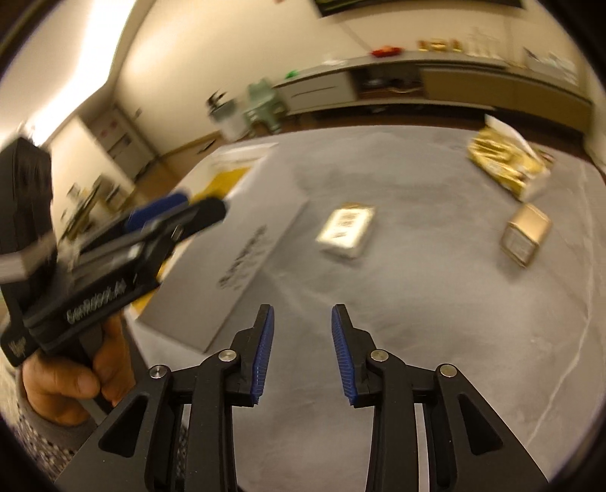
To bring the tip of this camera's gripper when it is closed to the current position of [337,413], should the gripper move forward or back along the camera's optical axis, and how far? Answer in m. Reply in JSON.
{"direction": "forward", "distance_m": 0.060}

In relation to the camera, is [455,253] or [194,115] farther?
[194,115]

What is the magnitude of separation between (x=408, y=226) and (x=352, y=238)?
0.266 feet

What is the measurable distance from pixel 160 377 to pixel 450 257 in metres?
0.29

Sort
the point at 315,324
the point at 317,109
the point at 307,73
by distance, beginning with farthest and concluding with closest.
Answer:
the point at 317,109 > the point at 307,73 > the point at 315,324

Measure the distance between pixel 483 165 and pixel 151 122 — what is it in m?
5.10

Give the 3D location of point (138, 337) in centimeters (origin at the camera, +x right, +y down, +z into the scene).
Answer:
(-34.8, 18.5, 39.0)

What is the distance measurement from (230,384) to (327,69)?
1738 mm

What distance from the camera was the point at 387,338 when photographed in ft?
0.71

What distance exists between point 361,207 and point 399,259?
0.286 ft

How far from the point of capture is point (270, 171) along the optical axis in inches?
12.58

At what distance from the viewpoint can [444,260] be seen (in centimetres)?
23.4

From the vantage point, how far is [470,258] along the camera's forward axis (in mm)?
219

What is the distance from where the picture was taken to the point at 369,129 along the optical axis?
473 millimetres

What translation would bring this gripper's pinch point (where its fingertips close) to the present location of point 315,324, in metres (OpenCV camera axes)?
(0.017, 0.049, 0.132)

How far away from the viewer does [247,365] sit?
0.08 metres

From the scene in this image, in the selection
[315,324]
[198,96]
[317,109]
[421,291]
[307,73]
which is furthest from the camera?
[198,96]

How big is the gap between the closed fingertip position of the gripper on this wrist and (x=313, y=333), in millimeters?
140

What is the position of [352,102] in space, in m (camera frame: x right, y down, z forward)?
(0.361, -1.023, 1.351)

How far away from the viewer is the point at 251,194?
30.1 centimetres

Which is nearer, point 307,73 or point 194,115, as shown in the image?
point 307,73

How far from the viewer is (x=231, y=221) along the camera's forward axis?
285 millimetres

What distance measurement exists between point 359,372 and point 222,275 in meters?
0.25

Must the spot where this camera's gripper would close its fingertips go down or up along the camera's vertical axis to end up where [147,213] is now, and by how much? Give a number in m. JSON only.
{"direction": "up", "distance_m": 0.066}

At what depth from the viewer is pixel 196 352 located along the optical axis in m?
0.31

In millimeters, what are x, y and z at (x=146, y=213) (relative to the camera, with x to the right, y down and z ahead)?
(-121, -30, 154)

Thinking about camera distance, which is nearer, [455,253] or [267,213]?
[455,253]
